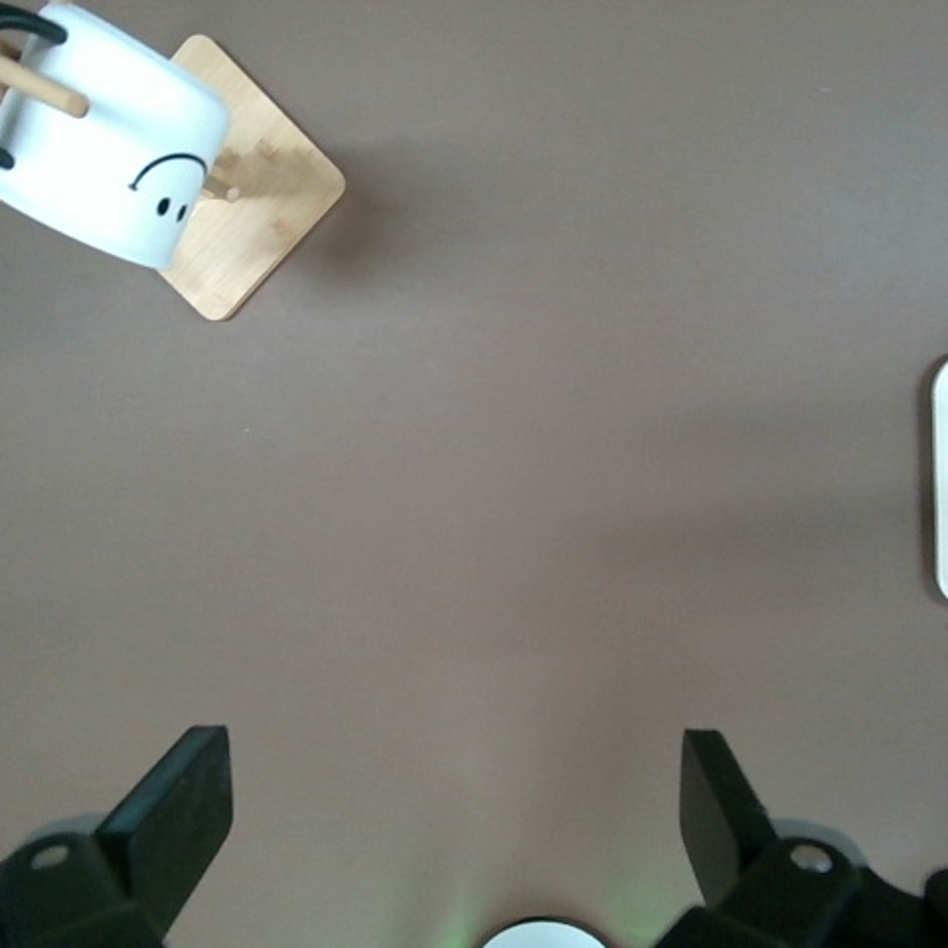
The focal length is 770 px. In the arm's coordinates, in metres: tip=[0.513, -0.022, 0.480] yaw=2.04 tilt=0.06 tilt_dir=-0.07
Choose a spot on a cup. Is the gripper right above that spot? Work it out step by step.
Cup: pixel (113, 176)
Going straight down, the gripper lands at: (510, 475)
Gap right in the picture ≈ -0.162 m
Gap up in the picture ≈ 0.174 m
Picture right, in the arm's axes = (cos(yaw), sin(yaw)) = (cos(2.04), sin(2.04)) = (-0.452, 0.892)
Picture up, in the arm's axes = (-sin(yaw), cos(yaw)) = (-0.892, -0.452)
Move = gap right * picture right + gap up * picture up = -0.162 * (-0.452, 0.892) + 0.174 * (-0.892, -0.452) = (-0.082, -0.223) m
Target = tip + move = (0.513, -0.022) + (-0.082, -0.223) = (0.431, -0.245) m
Length of the move = sqrt((-0.082)^2 + (-0.223)^2) = 0.238 m
Lined up (within 0.02 m)? 0.238 >= 0.02, so no
